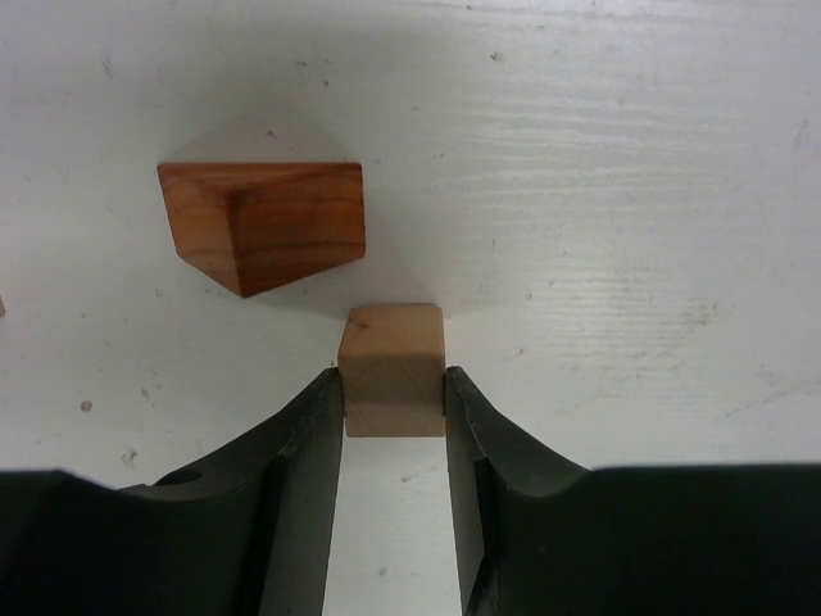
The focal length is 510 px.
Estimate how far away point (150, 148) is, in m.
0.143
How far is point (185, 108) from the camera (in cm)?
13.8
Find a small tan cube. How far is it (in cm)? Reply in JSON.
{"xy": [391, 349], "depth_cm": 14.0}
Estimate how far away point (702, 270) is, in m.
0.160
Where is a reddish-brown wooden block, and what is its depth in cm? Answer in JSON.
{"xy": [258, 225], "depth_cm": 12.8}
